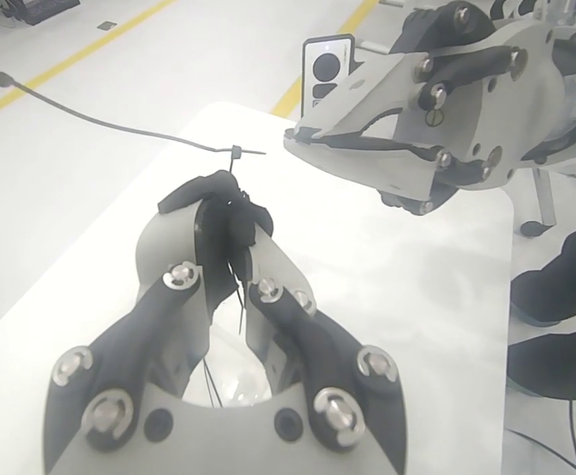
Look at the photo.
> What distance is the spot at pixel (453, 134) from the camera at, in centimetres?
17.9 cm
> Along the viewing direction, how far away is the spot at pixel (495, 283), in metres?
0.492 m
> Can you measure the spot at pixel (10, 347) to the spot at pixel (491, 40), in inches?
21.9 in
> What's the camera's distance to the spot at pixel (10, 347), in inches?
13.7 in
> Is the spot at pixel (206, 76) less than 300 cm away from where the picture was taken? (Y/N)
Y
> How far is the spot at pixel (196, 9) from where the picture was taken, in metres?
2.160 m
